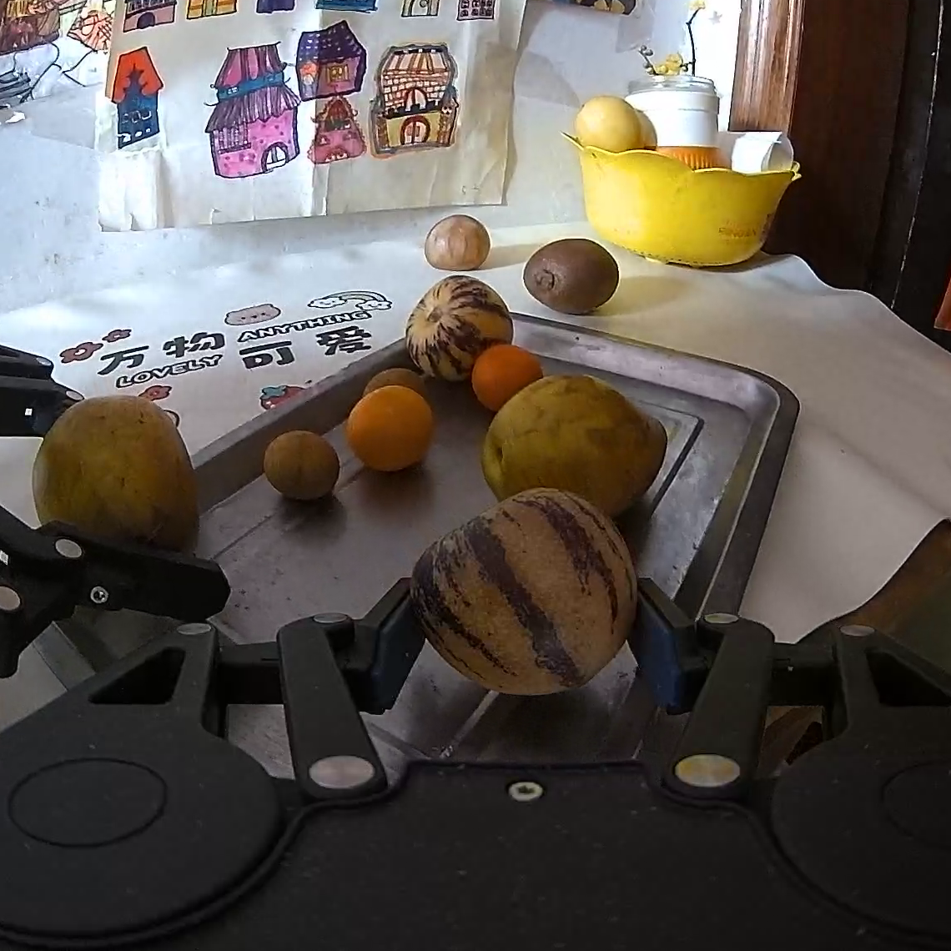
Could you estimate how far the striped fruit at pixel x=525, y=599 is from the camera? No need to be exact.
Judging by eye, the striped fruit at pixel x=525, y=599 is 11cm from the camera.

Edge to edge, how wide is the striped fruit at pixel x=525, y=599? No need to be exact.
Side to side, the width of the striped fruit at pixel x=525, y=599 is about 4cm.

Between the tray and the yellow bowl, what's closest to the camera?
Of the tray and the yellow bowl, the lower depth value goes to the tray.

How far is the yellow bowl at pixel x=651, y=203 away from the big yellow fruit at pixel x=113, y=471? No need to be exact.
Measured in 3D, the distance from the yellow bowl at pixel x=651, y=203 to the big yellow fruit at pixel x=113, y=471 is 43cm.

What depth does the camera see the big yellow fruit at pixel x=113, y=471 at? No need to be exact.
The z-distance from the camera to the big yellow fruit at pixel x=113, y=471 is 14cm.

